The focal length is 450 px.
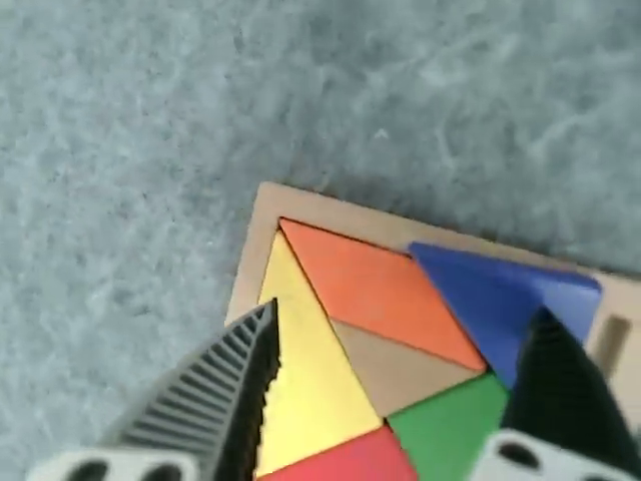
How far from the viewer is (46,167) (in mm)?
178

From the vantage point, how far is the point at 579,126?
0.119 m

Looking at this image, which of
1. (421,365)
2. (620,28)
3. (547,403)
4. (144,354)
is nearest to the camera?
(547,403)

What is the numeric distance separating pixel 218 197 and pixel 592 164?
4.43 inches

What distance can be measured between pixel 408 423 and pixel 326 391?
1.10 inches

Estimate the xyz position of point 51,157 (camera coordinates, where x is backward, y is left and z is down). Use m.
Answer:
(-0.177, 0.105, -0.034)

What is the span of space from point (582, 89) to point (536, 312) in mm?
59

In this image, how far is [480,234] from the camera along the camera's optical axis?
5.14 inches

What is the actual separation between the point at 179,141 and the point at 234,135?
22 millimetres

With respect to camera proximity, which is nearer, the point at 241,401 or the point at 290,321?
the point at 241,401

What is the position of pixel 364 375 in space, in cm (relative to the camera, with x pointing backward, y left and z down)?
(-14.6, -1.4, 4.2)

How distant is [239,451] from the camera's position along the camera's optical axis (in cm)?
8.7

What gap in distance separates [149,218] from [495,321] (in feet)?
0.402

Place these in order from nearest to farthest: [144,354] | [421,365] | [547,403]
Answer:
[547,403], [421,365], [144,354]

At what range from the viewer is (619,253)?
12.1 centimetres

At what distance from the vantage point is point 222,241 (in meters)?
0.158

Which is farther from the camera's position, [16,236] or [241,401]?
[16,236]

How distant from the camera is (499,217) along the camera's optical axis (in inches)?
5.05

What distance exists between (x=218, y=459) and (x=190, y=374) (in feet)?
0.079

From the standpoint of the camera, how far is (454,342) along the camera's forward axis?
13.6cm

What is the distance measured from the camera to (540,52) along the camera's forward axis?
11.8 cm

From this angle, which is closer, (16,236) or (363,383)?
(363,383)

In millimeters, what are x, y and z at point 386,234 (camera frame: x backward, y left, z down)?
(-137, -20, -3)
